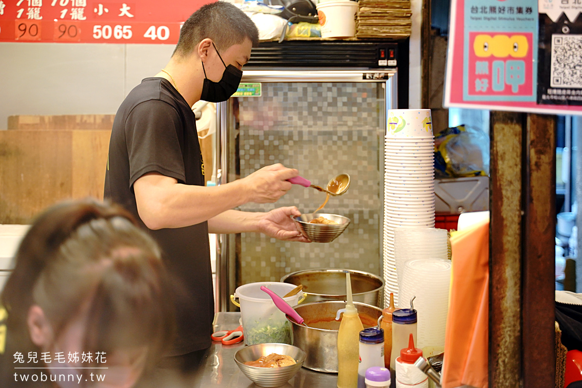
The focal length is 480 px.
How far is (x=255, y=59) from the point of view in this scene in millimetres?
2455

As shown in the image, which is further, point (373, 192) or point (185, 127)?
point (373, 192)

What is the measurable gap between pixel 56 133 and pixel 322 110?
1.53m

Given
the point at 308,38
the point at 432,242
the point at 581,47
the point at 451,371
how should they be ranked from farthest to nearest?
the point at 308,38 → the point at 432,242 → the point at 451,371 → the point at 581,47

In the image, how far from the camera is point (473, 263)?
0.76 meters

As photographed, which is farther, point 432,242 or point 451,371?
point 432,242

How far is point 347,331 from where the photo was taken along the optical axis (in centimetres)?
108

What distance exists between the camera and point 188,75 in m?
1.58

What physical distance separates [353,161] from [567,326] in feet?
5.44

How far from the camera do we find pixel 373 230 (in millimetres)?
2625

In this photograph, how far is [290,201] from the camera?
2654 mm

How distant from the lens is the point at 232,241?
2631 mm

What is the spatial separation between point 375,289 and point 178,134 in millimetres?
792

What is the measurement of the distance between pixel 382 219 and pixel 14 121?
2.19 m

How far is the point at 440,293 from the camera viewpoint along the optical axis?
105 centimetres

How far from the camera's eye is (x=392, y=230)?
1.49 meters

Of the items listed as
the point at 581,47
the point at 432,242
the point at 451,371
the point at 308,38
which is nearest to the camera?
the point at 581,47

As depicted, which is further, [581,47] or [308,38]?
[308,38]

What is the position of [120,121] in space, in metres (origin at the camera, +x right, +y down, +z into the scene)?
(-0.49, -0.21, 1.39)

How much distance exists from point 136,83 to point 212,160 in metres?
0.64

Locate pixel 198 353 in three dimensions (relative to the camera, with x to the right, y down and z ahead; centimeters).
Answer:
(-27, 47, 141)

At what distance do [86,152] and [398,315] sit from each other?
7.81ft

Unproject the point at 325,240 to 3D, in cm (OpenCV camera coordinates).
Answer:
(12, 16, 166)
